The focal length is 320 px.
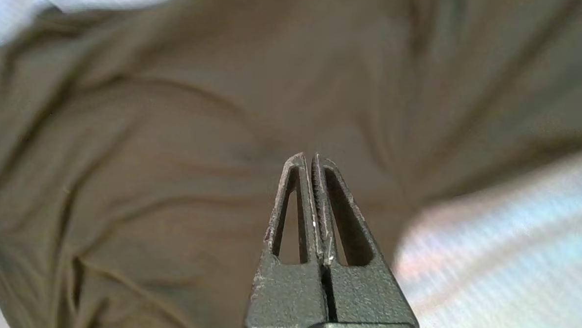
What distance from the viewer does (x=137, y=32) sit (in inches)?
11.53

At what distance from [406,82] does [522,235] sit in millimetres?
138

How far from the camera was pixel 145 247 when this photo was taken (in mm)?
321

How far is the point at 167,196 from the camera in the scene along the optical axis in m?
0.307

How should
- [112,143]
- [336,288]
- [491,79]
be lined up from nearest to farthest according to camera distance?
[336,288], [491,79], [112,143]

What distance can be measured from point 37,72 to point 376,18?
351mm

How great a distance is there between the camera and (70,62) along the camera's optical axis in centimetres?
31.7

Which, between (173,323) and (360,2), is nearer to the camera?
(360,2)

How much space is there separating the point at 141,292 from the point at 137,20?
27.2 centimetres

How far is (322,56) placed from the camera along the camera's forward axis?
25.3 cm

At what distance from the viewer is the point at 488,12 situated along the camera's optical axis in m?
0.214

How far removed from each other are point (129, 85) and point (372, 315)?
12.39 inches

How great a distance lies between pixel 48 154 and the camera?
0.346 metres

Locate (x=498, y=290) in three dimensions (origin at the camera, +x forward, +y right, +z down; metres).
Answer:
(0.236, 0.153, 0.093)

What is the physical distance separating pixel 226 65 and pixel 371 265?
23.7cm

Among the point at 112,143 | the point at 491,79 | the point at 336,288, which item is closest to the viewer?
the point at 336,288

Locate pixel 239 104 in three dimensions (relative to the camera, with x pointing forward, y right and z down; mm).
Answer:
(278, -45, -52)

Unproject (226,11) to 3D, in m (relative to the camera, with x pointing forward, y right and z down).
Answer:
(0.267, -0.056, -0.129)

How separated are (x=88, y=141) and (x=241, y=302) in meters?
0.230

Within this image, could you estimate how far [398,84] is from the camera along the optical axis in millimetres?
239

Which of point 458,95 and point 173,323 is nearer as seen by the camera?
point 458,95

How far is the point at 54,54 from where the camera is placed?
0.324 metres
